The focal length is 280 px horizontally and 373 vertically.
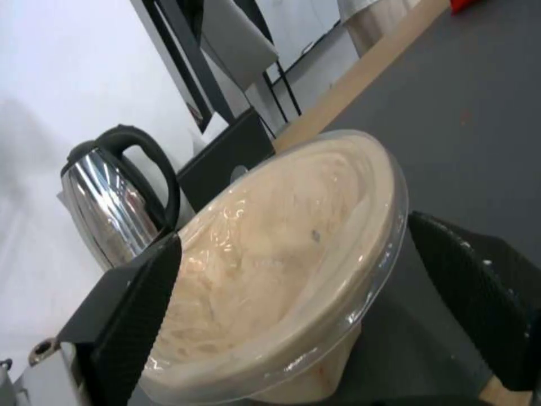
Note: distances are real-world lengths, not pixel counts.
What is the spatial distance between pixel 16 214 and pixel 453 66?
3.053ft

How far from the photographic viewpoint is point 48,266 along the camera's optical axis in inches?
28.01

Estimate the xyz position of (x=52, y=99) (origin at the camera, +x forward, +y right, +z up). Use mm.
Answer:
(648, -524, 193)

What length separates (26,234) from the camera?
0.683m

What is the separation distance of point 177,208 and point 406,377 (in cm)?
58.4

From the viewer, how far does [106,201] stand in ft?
1.919

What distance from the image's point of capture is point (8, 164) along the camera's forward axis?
647 millimetres

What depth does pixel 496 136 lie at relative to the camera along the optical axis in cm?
19.5

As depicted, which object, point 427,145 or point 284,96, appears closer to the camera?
point 427,145

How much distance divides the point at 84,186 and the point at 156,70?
0.913ft

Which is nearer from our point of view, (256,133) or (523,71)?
(523,71)

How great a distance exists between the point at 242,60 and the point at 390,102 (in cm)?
166.7

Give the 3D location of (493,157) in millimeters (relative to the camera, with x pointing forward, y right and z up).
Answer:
(183, 151, 25)

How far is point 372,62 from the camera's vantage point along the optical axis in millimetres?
657

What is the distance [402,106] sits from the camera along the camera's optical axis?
34.1 centimetres

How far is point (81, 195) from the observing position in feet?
1.891

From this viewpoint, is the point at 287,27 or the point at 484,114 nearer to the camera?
the point at 484,114

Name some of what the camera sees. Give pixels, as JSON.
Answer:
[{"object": "bowl", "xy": [281, 265]}]
